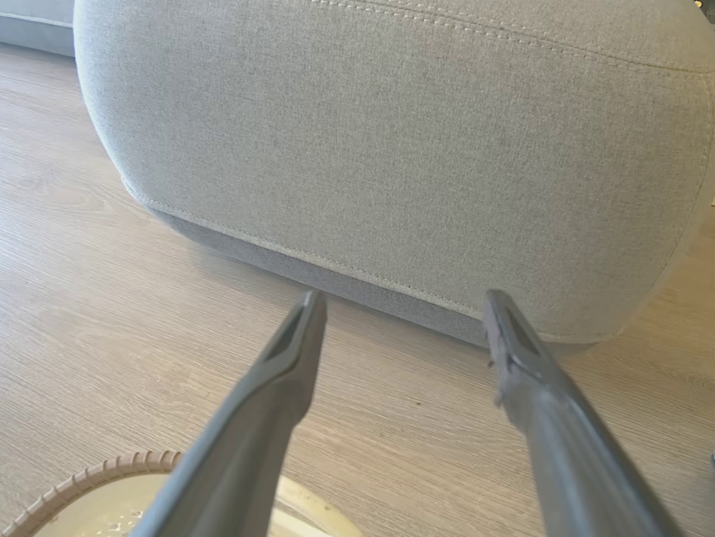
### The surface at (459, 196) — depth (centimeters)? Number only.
27.3

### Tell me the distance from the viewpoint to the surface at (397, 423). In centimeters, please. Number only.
39.9

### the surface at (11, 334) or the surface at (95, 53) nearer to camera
surface at (95, 53)

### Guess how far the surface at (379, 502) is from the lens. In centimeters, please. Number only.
35.1

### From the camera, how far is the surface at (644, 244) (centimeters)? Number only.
24.9

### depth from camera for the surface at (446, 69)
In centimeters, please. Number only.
23.7

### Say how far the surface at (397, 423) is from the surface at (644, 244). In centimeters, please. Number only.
27.4

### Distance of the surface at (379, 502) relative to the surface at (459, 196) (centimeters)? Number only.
26.9

